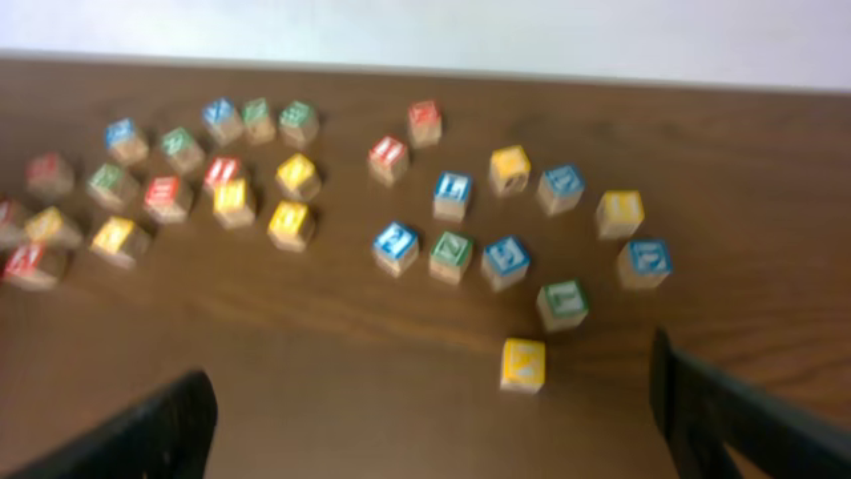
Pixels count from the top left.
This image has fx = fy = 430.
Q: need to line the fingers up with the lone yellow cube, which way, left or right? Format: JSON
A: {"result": "right"}
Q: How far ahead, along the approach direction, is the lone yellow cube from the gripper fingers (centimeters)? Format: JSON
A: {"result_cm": 18.4}
